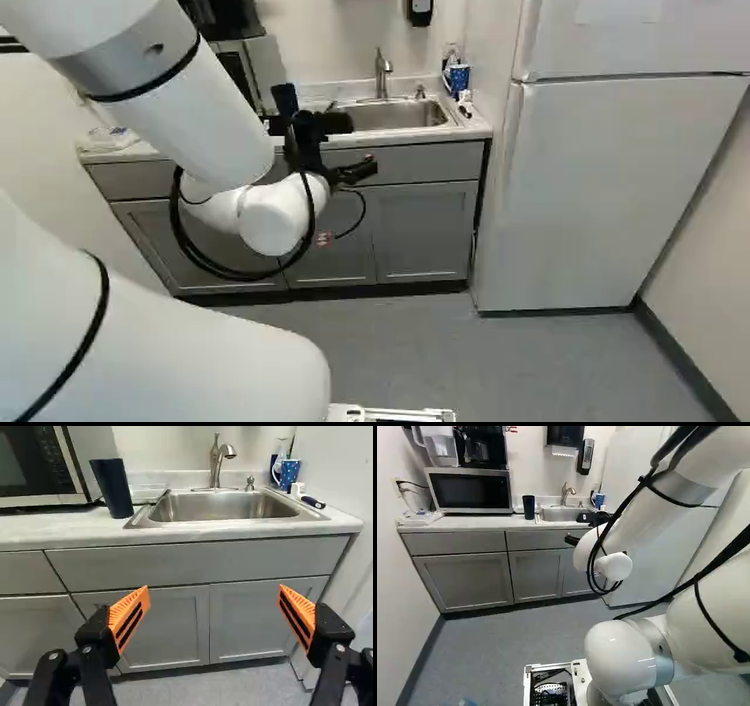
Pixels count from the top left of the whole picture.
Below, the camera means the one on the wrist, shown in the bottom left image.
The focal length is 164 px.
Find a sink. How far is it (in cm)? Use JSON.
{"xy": [216, 507], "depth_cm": 89.2}
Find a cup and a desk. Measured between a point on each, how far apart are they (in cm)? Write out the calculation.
Cup: at (112, 488), depth: about 49.2 cm
Desk: at (55, 528), depth: about 48.7 cm
Difference across the image: about 20.9 cm
Depth difference = 49.2 - 48.7 = 0.5 cm
Distance = sqrt(difference across the image^2 + depth difference^2) = sqrt(20.9^2 + 0.5^2) = 20.9 cm
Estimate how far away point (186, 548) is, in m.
0.48
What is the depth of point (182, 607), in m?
0.60
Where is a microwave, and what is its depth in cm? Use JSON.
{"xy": [31, 451], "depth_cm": 48.0}
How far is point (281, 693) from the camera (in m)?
0.81
